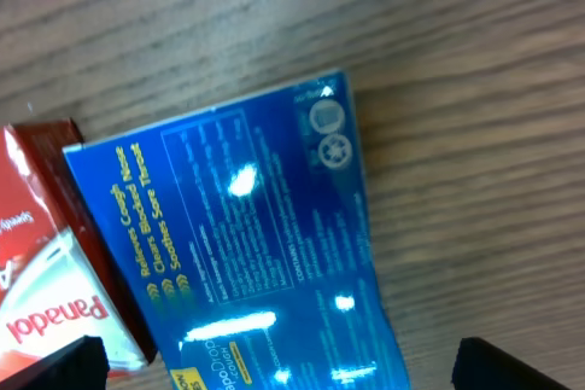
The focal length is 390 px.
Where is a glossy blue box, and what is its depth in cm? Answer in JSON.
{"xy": [223, 188], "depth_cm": 10.9}
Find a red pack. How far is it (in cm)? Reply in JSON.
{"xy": [1, 263], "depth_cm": 12.0}
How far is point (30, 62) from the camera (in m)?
0.13
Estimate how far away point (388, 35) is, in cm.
12.2
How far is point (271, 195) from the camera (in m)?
0.11
